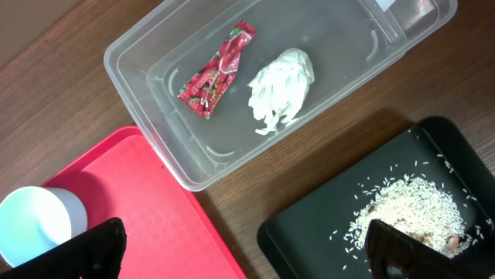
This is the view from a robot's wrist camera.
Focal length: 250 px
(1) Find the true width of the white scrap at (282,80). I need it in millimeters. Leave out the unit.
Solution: 94
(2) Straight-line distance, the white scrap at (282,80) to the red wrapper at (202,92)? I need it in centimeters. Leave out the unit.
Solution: 11.0
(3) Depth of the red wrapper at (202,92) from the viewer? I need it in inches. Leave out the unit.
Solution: 13.6
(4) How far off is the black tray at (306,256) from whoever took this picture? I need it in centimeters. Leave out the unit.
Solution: 34.0
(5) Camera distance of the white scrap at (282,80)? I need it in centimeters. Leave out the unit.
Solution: 31.6
